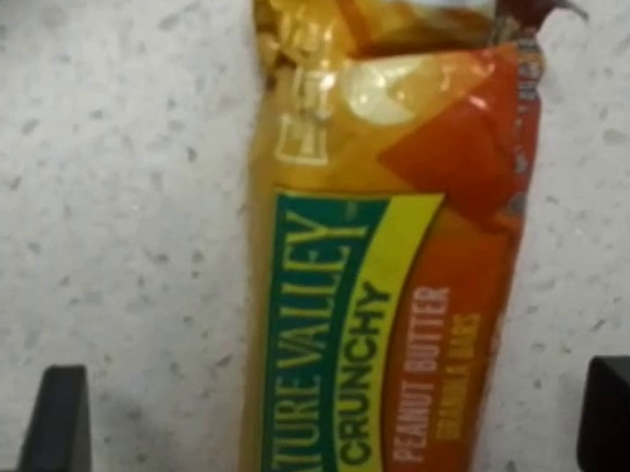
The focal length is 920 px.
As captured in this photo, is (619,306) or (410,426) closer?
(410,426)

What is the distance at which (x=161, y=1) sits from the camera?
0.485ft

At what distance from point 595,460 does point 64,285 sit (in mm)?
97

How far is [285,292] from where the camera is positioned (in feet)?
0.484

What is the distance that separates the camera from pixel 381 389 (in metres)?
0.158

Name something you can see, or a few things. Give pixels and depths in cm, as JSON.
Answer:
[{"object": "peanut butter granola bar", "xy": [395, 230], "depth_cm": 14.5}]

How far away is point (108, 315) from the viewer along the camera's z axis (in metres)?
0.168

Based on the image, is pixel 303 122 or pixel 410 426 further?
pixel 410 426

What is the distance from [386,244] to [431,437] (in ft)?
0.129

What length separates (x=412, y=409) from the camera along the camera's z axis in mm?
160

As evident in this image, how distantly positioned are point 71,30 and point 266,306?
0.055m

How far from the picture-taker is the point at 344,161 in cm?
14.0

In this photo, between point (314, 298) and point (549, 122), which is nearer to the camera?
point (314, 298)

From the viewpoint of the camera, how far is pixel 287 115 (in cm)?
14.0

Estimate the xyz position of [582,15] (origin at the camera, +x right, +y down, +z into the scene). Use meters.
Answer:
(0.043, -0.036, 0.162)

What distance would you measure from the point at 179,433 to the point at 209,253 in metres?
0.040

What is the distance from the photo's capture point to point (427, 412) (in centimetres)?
16.1

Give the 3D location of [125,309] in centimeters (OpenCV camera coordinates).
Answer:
(-3.5, 1.4, 16.8)
